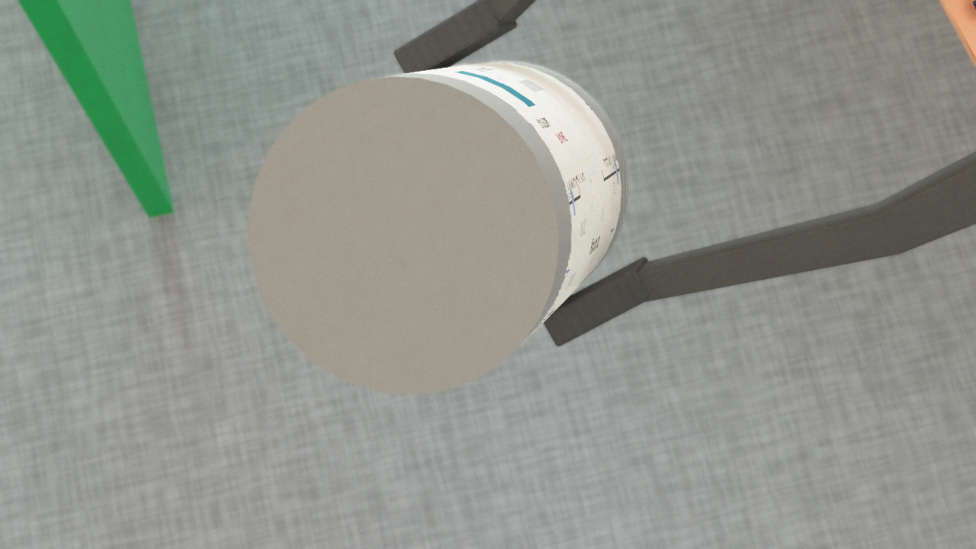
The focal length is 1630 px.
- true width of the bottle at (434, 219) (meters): 0.060
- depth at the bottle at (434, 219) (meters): 0.311
